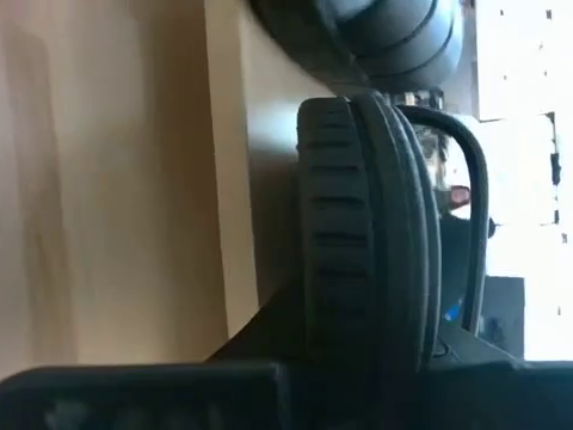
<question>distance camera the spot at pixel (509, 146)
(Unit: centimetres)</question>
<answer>about 325.3 cm</answer>
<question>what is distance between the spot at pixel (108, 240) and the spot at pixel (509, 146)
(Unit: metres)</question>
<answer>about 3.752 m</answer>
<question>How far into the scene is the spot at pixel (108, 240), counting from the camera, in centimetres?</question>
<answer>about 12.4 cm</answer>
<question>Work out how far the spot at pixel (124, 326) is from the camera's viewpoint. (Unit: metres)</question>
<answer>about 0.129 m</answer>
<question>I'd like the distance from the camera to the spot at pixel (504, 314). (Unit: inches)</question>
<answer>about 102.2 in</answer>
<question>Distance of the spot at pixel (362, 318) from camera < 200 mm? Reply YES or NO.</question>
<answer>YES</answer>
